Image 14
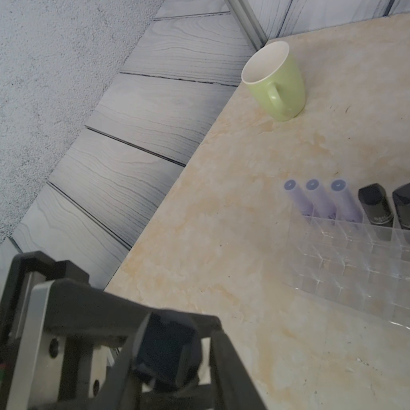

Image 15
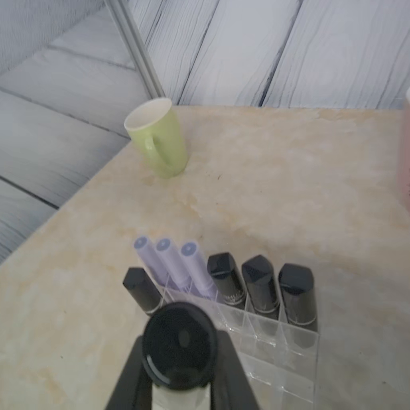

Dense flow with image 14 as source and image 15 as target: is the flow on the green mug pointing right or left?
left

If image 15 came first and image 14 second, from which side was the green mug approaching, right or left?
left

